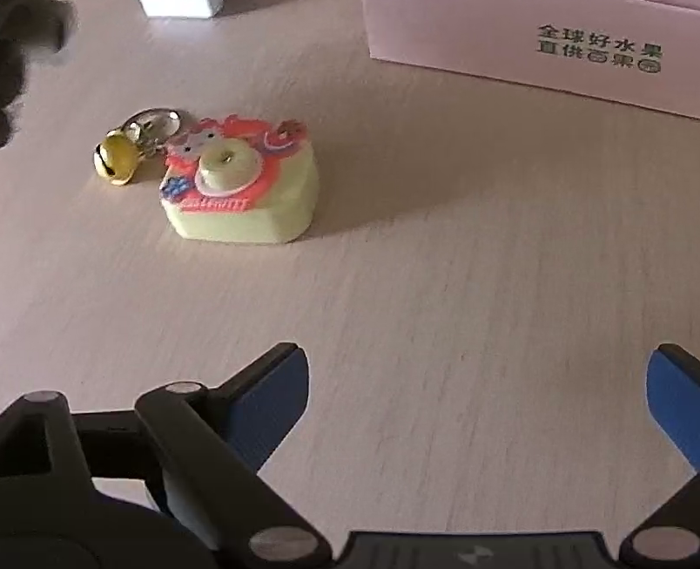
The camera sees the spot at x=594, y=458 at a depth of 16.9 cm.
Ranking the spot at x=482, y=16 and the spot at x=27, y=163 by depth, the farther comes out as the spot at x=27, y=163.
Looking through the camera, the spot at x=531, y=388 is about 18.5 cm away.
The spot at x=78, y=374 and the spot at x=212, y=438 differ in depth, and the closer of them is the spot at x=212, y=438.
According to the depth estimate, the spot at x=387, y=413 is 18.9 cm from the camera.
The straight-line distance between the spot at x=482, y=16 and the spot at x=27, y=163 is 22.0 cm.
